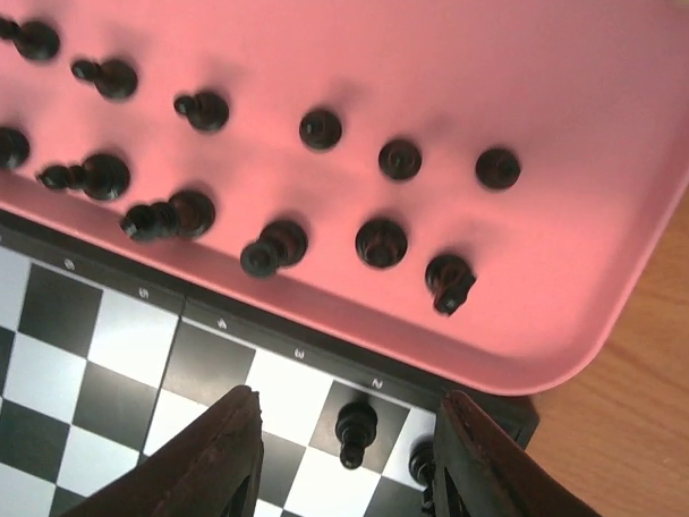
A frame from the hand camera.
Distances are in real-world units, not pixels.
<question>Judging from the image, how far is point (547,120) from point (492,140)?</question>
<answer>Best guess: 2.0 cm.</answer>
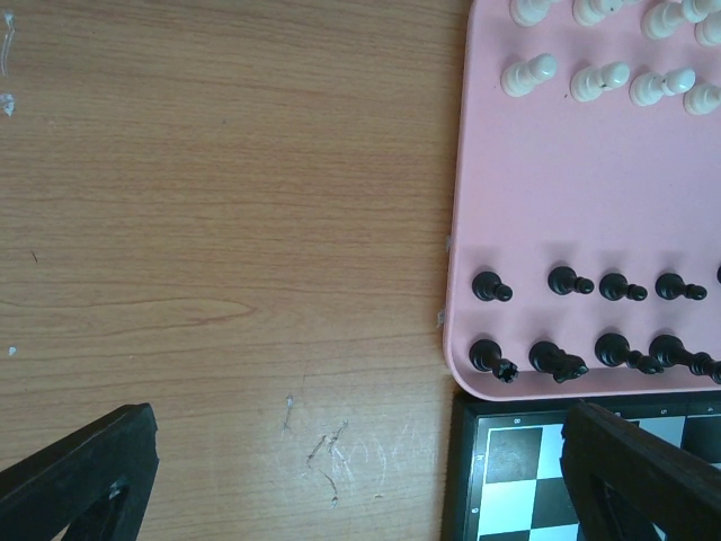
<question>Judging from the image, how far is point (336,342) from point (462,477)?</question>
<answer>Best guess: 10.3 cm.</answer>
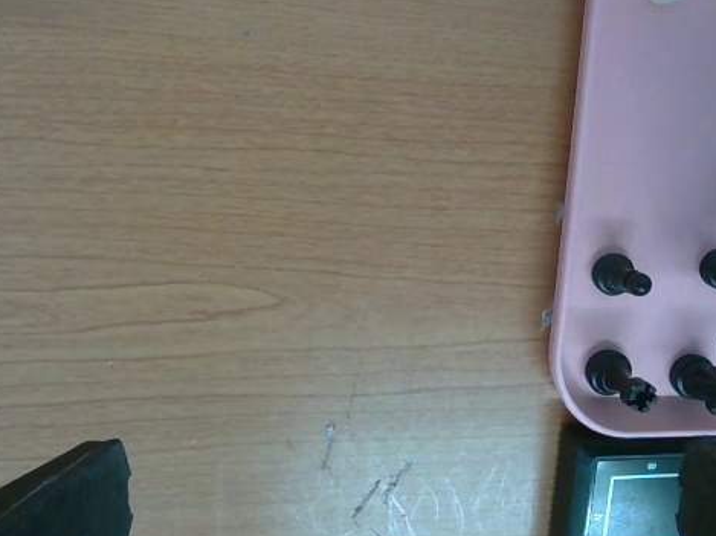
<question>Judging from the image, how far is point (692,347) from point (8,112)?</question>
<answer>Best guess: 25.3 cm.</answer>
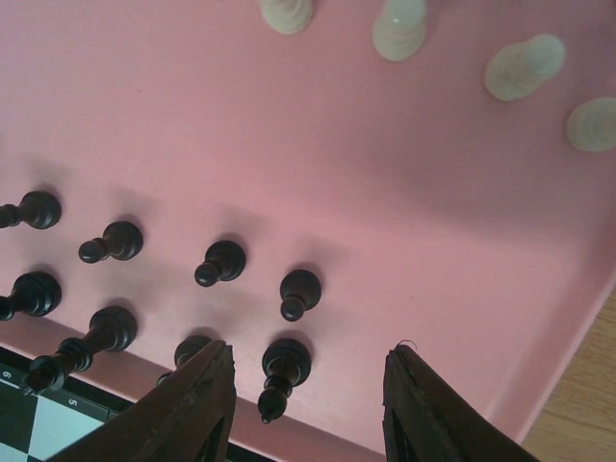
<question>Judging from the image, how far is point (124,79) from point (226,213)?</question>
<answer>Best guess: 6.2 cm.</answer>
